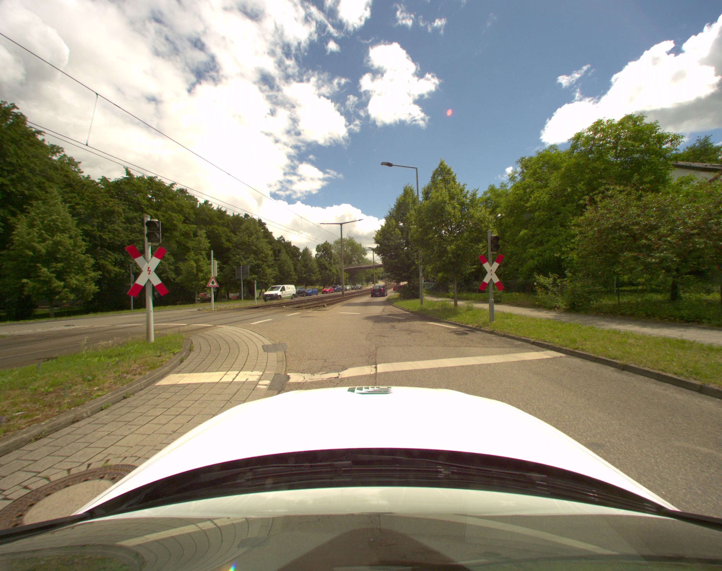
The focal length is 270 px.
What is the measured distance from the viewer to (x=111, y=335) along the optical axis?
9151 mm

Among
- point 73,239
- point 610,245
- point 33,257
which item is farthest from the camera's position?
point 73,239

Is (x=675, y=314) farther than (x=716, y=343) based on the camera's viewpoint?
Yes

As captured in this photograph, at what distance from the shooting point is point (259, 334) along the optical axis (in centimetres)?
819

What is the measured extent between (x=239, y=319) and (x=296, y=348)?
7.02 m

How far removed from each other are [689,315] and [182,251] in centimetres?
4045

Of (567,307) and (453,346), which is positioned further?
(567,307)

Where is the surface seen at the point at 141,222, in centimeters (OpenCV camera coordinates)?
(-2430, -654, 2930)

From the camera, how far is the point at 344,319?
38.8ft

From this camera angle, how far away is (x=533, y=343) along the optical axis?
6.75 metres

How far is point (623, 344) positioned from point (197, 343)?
9.80 meters

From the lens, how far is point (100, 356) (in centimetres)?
573

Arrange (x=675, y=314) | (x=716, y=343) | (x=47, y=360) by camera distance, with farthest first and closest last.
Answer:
(x=675, y=314) → (x=47, y=360) → (x=716, y=343)

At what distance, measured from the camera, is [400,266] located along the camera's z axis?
21777 mm

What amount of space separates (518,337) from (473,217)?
6862 mm

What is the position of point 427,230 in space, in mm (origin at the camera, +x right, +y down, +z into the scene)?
(2968, -2571, 13096)

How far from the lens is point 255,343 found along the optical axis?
6966 mm

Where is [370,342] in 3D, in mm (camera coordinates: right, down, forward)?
(114, 1572, 7371)

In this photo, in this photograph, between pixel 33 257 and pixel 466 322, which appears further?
pixel 33 257

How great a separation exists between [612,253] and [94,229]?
33.0 meters

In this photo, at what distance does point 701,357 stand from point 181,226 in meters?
38.6

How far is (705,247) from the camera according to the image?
757 cm

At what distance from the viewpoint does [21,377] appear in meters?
4.22
